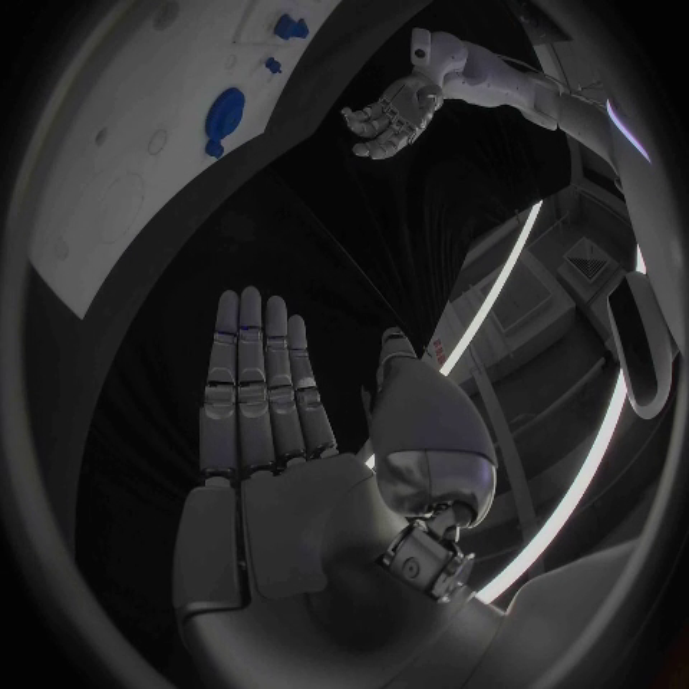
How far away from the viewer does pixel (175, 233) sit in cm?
21.2
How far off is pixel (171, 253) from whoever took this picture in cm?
22.9
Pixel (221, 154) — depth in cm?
18.0
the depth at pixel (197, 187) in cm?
19.7
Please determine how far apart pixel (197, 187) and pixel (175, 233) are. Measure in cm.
6.5
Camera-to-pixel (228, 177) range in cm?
26.7
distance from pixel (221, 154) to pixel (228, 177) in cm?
10.6
